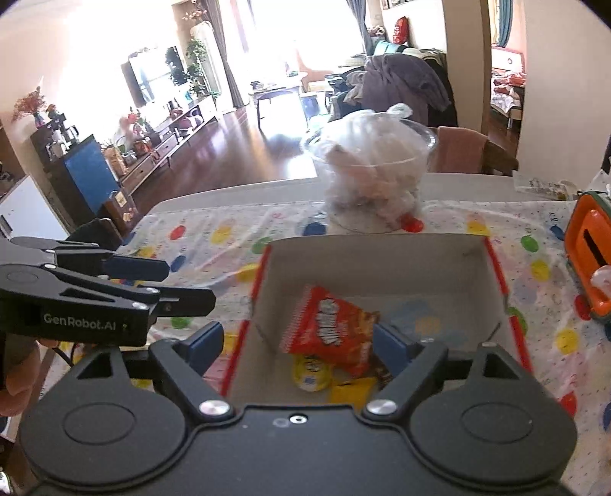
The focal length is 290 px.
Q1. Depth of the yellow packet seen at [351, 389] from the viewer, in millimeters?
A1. I'd estimate 288 mm.

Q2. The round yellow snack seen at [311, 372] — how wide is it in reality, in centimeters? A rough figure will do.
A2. I'd put it at 5 cm.

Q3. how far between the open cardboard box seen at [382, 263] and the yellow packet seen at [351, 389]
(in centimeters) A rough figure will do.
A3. Around 16 cm, point to point.

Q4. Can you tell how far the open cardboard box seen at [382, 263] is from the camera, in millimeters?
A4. Close to 358 mm.

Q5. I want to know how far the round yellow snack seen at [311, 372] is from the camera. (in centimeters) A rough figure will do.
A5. The round yellow snack seen at [311, 372] sits about 32 cm away.

